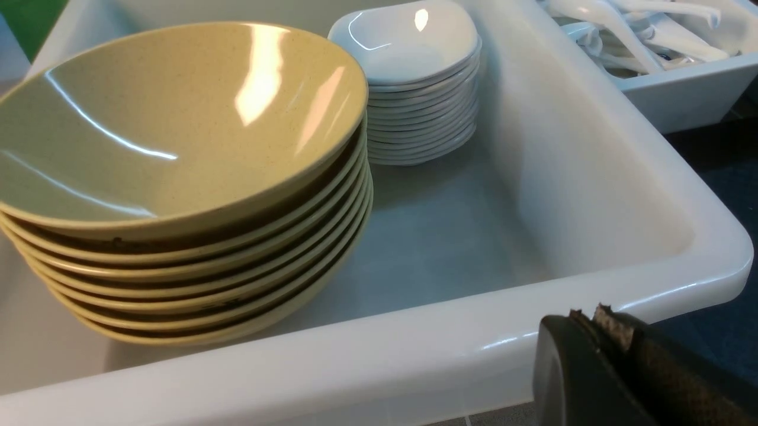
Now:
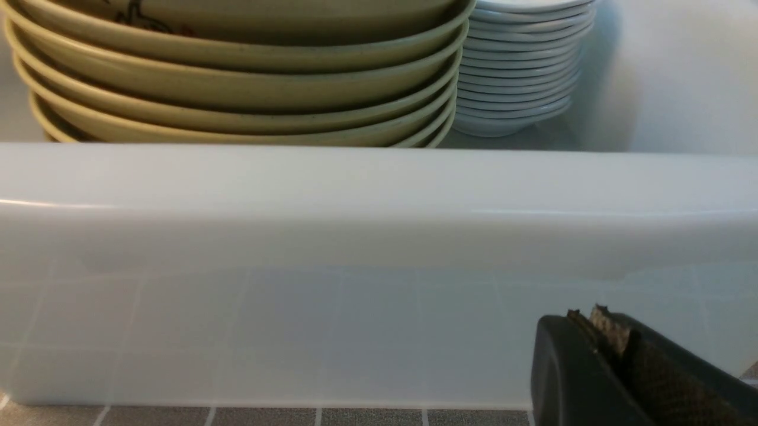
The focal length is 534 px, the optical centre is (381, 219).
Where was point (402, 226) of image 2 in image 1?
[325, 395]
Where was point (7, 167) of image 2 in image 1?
[80, 403]
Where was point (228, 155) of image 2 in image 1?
[212, 362]
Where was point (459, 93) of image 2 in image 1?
[381, 146]
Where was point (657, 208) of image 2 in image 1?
[471, 348]
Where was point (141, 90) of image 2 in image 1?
[136, 282]
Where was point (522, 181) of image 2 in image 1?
[392, 343]
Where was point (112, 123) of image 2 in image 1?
[121, 306]
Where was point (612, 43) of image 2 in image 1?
[498, 78]
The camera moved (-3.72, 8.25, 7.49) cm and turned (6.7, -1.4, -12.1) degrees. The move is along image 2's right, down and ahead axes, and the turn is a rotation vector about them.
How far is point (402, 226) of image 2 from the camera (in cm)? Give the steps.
Match in image 1: (325, 395)
Lens distortion: small
Without the rotation = (325, 395) rotated by (-6.7, 1.4, 12.1) degrees = (292, 451)
Parallax in y = 451 - 226 = 225 px
Pixels from centre = 451 - 219 = 232 px
Depth = (focal length · move down - pixels from centre · move ahead) / parallax = (534 · 8.25 - 232 · 7.49) / 225 = (4405.5 - 1737.68) / 225 = 2667.82 / 225 = 11.9 cm
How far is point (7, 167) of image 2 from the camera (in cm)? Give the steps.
Match in image 1: (80, 403)
Lens distortion: small
Without the rotation = (80, 403) rotated by (-6.7, 1.4, 12.1) degrees = (46, 403)
Parallax in y = 403 - 167 = 236 px
Pixels from centre = 403 - 219 = 184 px
Depth = (focal length · move down - pixels from centre · move ahead) / parallax = (534 · 8.25 - 184 · 7.49) / 236 = (4405.5 - 1378.16) / 236 = 3027.34 / 236 = 12.8 cm
